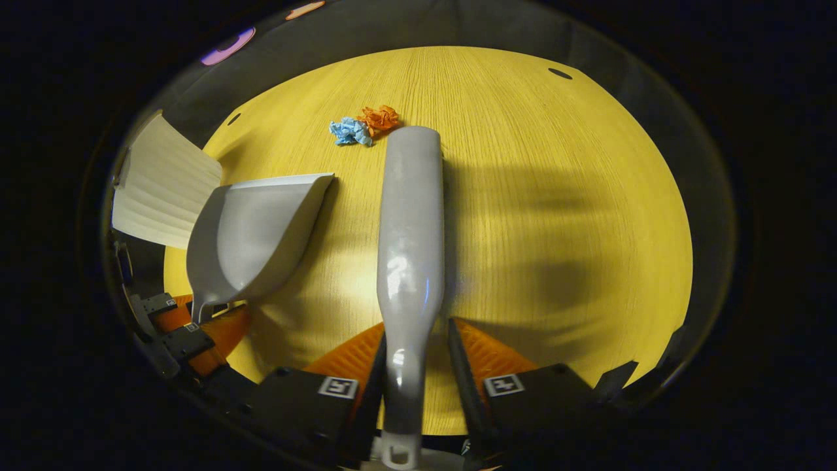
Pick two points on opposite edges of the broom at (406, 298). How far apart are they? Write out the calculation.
Real size ~ 3.5 cm
Opposite edges: (377, 298), (443, 298)
Size in the image = 443 - 377 = 66 px
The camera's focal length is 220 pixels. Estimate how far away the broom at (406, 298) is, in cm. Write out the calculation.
Depth = focal length * real size / size in the image = 220 * 3.5 / 66 = 11.7 cm
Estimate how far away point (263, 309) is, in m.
0.178
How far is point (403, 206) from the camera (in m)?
0.114
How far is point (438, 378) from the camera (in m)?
0.147
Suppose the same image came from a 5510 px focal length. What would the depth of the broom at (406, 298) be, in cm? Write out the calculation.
Depth = focal length * real size / size in the image = 5510 * 3.5 / 66 = 292.2 cm
